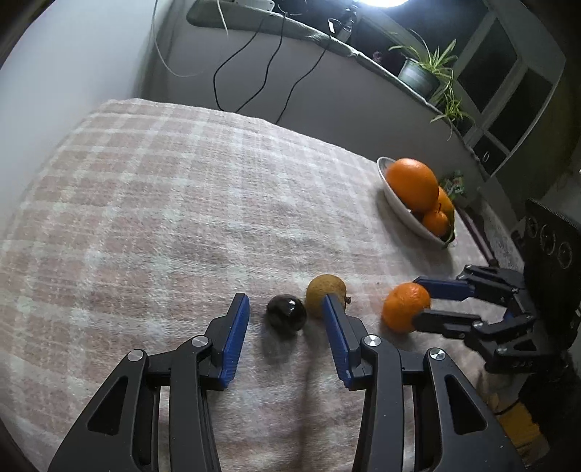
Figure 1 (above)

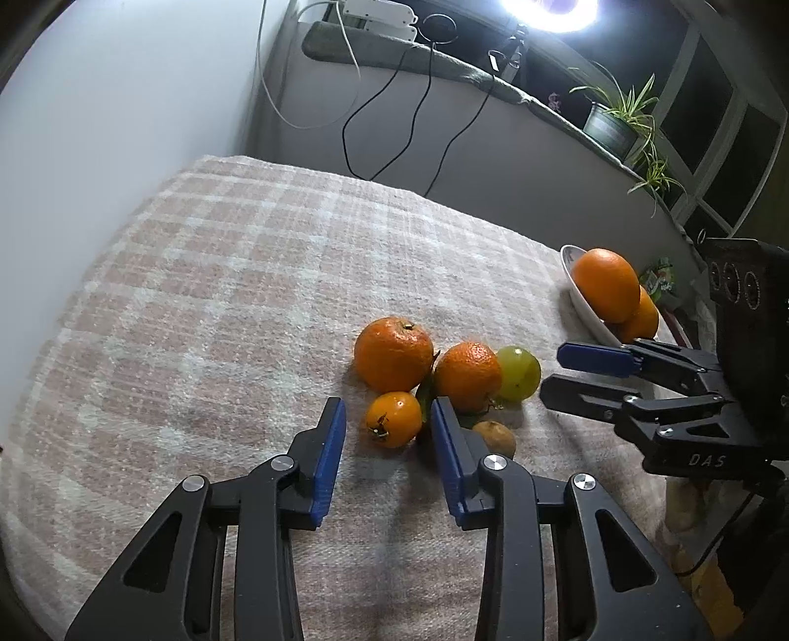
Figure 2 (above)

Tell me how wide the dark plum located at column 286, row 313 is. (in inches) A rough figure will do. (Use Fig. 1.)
1in
